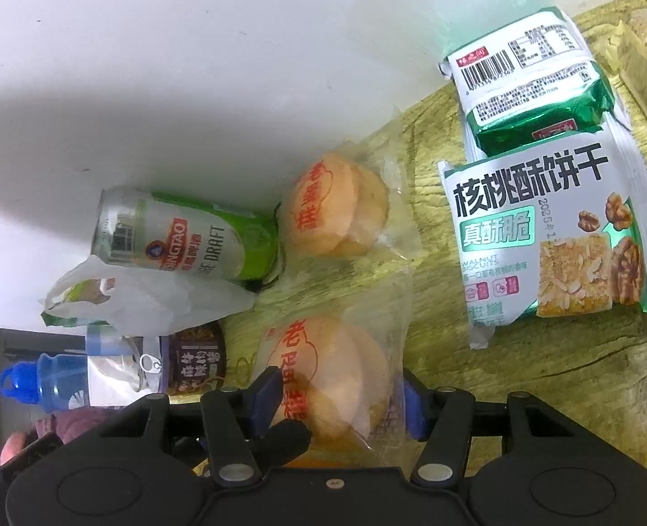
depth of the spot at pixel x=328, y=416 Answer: 12.3 cm
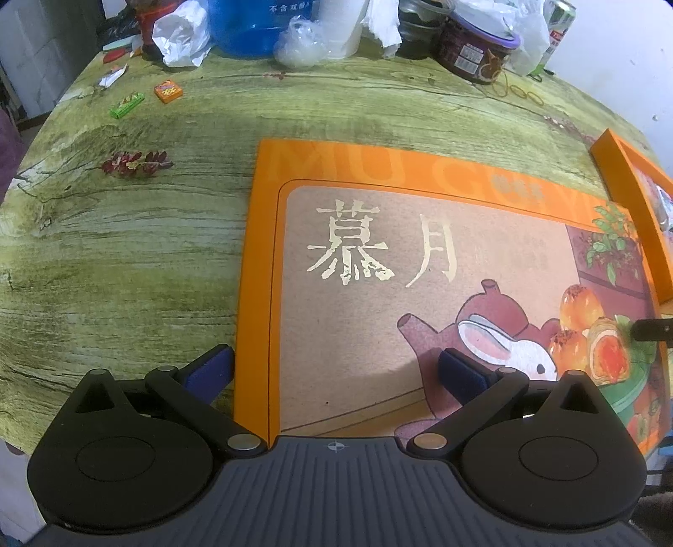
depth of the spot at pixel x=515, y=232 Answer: 18.2 cm
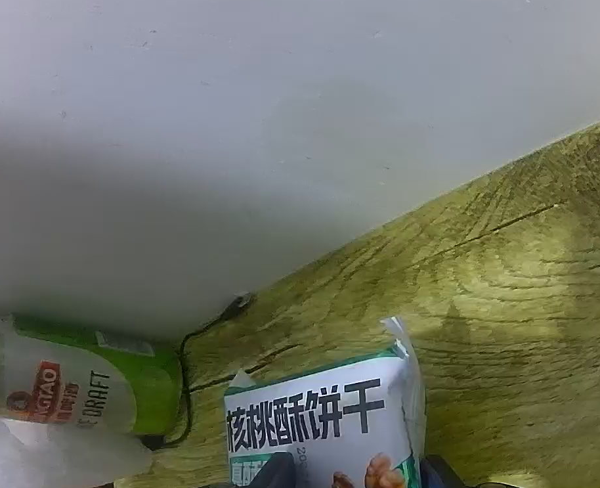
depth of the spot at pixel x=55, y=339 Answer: 25.9 cm
